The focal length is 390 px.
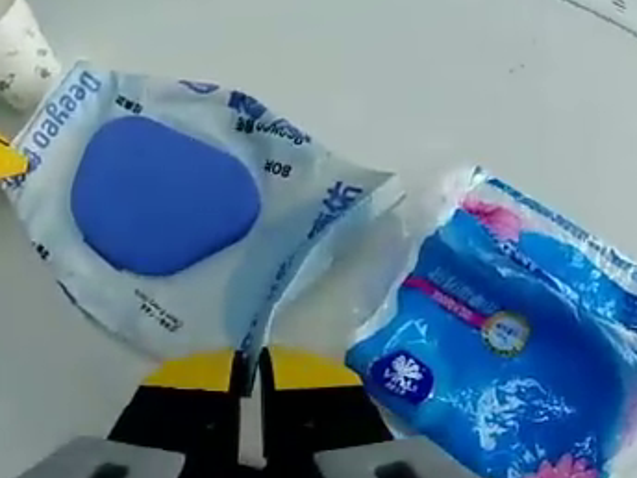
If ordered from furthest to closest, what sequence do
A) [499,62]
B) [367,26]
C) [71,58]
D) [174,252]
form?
[71,58] → [367,26] → [499,62] → [174,252]

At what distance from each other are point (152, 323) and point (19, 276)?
0.10 metres

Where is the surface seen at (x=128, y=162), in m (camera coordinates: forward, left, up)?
(0.179, 0.096, 0.038)

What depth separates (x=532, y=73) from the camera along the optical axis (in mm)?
190

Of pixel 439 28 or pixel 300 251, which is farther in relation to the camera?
pixel 439 28

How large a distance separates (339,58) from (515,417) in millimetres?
198

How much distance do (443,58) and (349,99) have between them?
0.211 ft

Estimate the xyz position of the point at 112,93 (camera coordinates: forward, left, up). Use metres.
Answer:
(0.197, 0.121, 0.085)

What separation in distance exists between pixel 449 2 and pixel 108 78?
0.23m

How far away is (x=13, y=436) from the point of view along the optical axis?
13.4 centimetres

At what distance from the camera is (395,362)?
0.12 m

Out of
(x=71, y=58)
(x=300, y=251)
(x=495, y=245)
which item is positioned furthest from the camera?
(x=71, y=58)

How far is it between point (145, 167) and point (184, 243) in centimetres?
4.8

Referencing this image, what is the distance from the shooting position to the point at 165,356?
0.15 metres

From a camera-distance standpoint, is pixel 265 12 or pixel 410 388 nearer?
pixel 410 388

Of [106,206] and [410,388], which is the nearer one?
[410,388]

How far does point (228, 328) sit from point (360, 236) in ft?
0.21

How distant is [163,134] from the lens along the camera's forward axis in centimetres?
18.4

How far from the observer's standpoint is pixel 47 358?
0.15 metres

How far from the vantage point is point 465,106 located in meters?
0.18

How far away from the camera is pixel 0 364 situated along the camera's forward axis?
149 millimetres

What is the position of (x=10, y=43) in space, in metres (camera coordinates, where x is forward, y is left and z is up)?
(0.167, 0.192, 0.119)

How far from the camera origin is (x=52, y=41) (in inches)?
10.20
